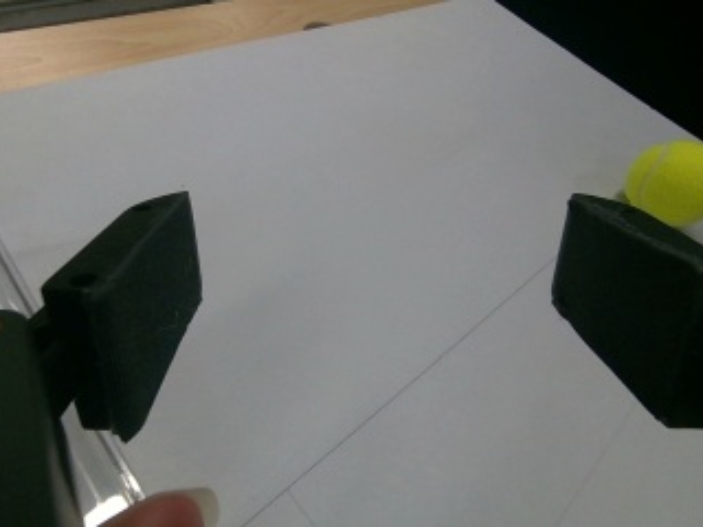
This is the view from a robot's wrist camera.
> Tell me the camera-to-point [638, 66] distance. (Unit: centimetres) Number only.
83.9
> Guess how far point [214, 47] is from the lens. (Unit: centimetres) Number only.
42.8
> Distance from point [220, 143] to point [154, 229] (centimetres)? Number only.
25.2
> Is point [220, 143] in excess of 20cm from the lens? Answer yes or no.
yes
